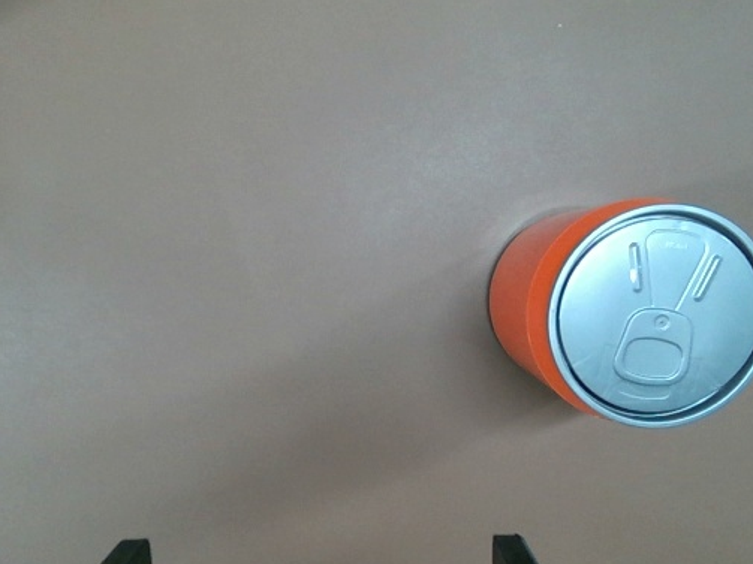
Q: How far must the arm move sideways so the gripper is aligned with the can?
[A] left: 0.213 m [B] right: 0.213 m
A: B
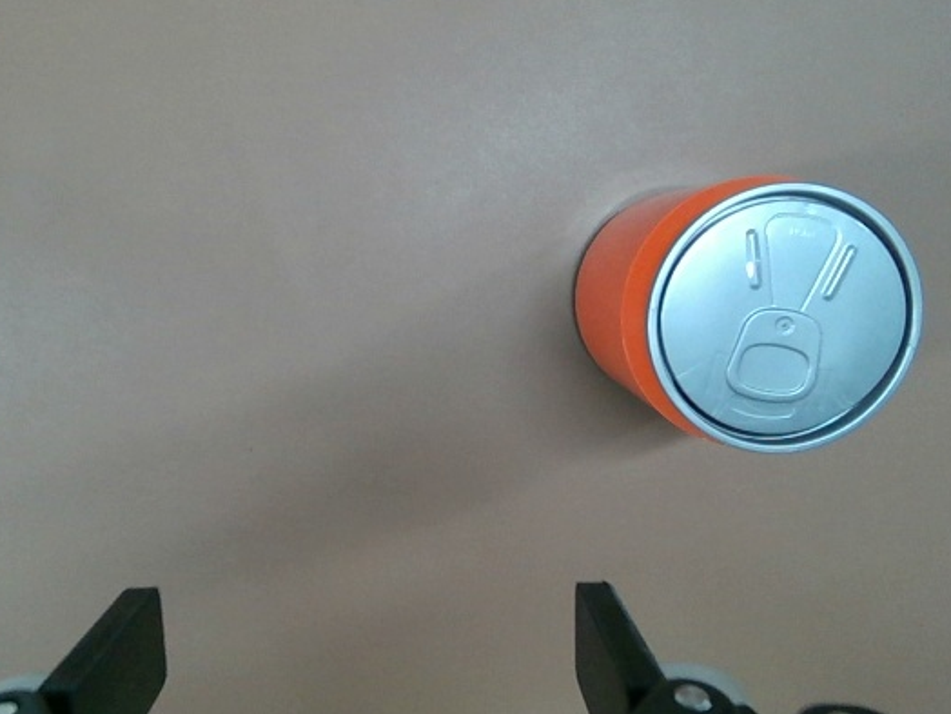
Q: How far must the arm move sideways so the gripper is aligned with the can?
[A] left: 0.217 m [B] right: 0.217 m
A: B
